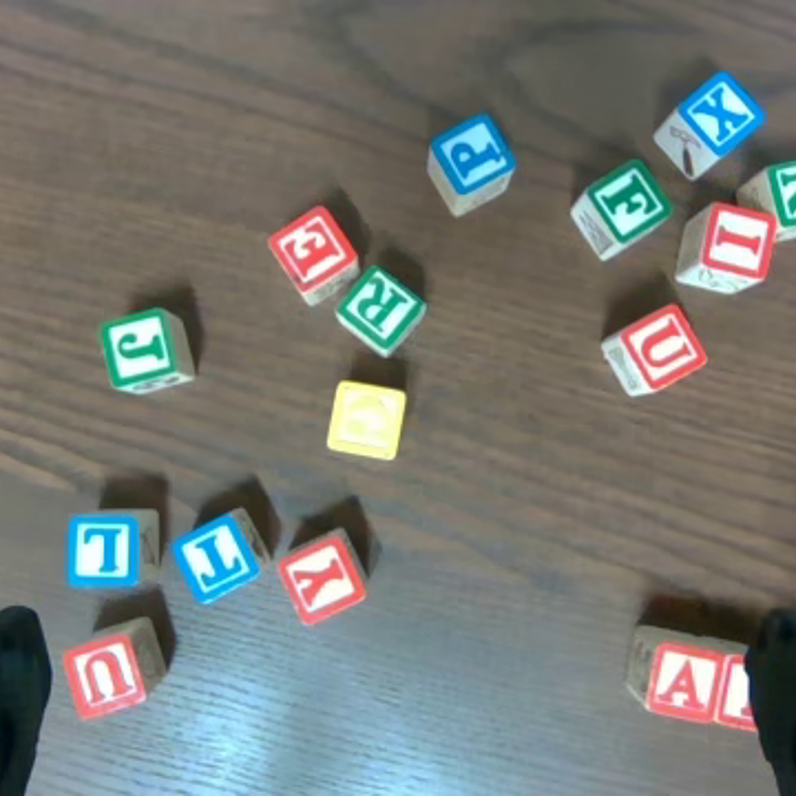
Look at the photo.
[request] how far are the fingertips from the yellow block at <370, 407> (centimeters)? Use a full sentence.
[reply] The distance separating the yellow block at <370, 407> from the fingertips is 21.9 cm.
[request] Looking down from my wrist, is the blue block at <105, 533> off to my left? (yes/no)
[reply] Yes.
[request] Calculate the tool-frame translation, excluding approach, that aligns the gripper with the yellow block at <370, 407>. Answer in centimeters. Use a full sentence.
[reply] To center the yellow block at <370, 407> on the tool axis, the gripper moves 0.9 cm left and 6.9 cm down.
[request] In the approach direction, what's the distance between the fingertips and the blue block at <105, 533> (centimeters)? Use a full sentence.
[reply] The remaining forward travel before the fingers are even with the blue block at <105, 533> is 18.1 cm.
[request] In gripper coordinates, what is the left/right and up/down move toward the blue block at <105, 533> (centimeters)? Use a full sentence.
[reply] In the tool frame, pointing the fingers straight at the blue block at <105, 533> calls for a shift of 12.4 cm left and 11.7 cm down.
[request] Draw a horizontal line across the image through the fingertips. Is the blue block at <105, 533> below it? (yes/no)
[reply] No.
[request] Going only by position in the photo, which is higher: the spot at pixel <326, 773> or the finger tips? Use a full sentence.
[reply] In the photo, the finger tips appear higher than the spot at pixel <326, 773>.
